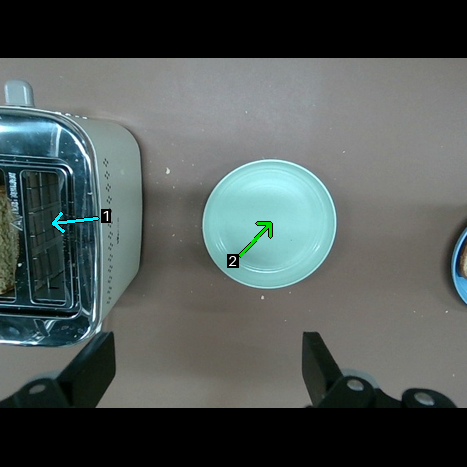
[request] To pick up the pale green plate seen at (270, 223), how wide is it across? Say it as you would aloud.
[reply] eight inches
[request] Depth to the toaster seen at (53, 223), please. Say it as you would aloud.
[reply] fourteen inches
